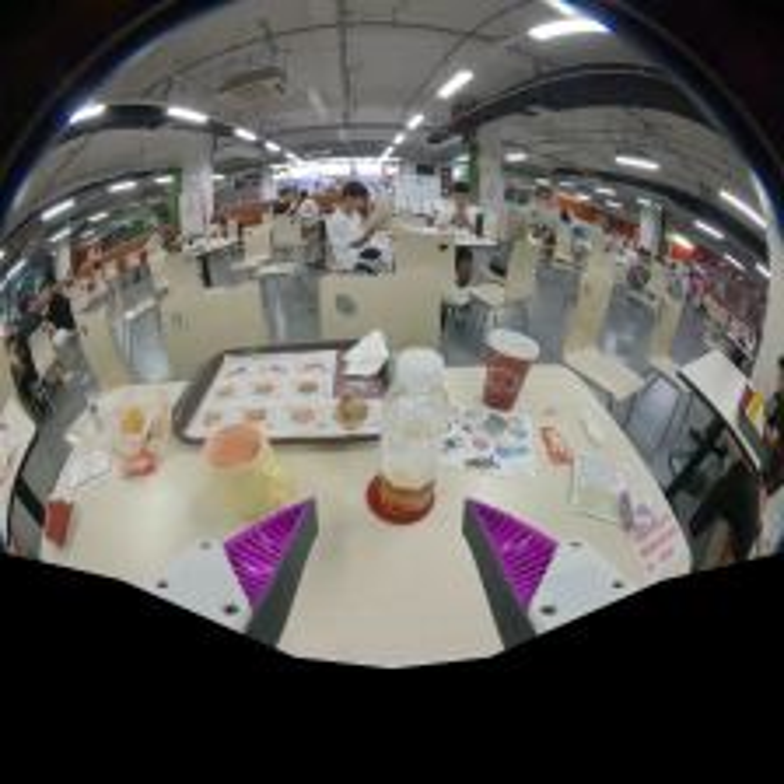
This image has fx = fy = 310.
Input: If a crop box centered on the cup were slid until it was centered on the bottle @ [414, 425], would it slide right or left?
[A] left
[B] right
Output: [B]
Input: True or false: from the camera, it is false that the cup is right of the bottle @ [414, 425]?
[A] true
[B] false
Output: [A]
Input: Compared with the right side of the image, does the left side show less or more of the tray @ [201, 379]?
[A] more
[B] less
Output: [A]
